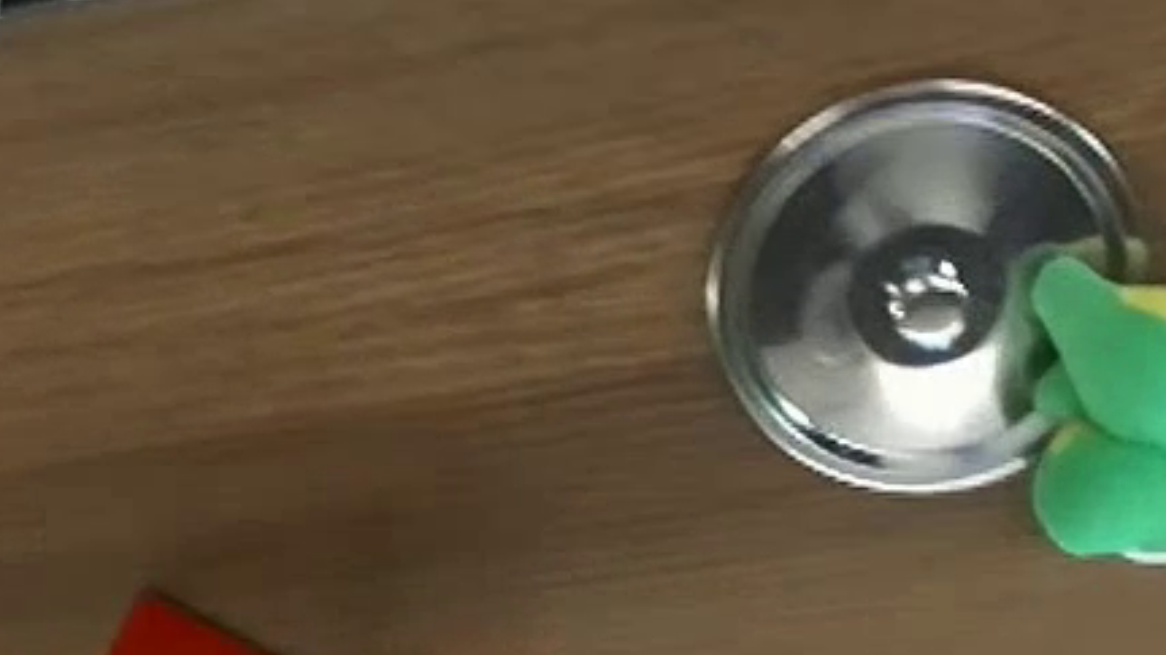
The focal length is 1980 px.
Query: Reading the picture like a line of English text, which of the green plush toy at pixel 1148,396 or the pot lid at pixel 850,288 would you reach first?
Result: the pot lid
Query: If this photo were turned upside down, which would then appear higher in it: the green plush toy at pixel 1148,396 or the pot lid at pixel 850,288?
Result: the green plush toy
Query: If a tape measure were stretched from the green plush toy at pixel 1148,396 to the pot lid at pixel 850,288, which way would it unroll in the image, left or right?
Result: left
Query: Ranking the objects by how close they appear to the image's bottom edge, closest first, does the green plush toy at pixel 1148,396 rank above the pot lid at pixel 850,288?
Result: yes
